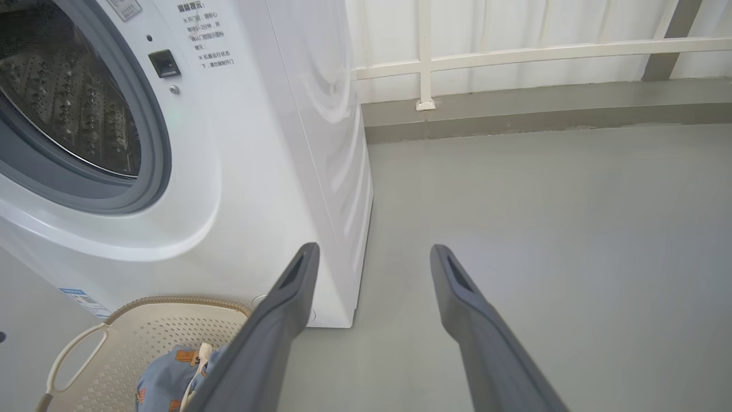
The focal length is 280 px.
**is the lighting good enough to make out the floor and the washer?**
Yes, the scene is evenly and brightly lit, so both are clear.

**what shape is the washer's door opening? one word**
Round

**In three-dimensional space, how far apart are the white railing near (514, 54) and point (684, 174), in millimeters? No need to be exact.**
576

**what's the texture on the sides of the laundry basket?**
rows of small holes

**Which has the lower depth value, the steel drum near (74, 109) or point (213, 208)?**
point (213, 208)

